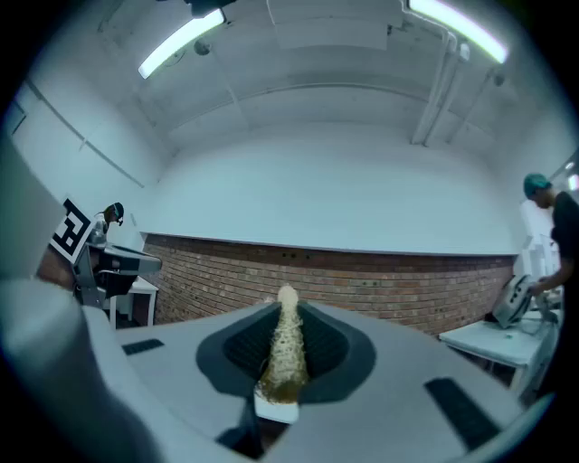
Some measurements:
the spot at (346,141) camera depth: 4 feet
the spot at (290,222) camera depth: 3 feet
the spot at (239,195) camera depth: 4 feet
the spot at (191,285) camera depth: 4 feet
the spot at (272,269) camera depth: 4 feet
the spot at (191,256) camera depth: 4 feet
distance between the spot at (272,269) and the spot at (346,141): 5 feet
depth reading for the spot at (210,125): 5 feet
